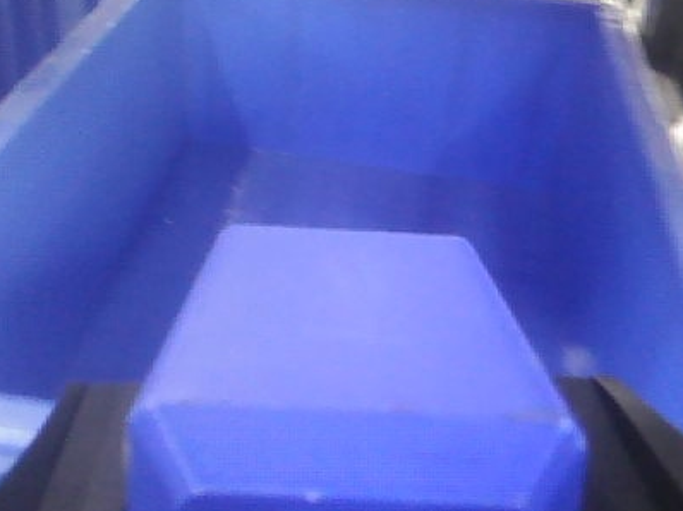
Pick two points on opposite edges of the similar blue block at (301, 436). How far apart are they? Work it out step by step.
Real span ≈ 3.9 cm
Edges: (127, 436), (582, 436)
Span in pixels = 582 − 127 = 455 px
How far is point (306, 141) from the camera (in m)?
0.702
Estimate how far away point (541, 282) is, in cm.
60.7
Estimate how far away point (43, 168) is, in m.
0.451
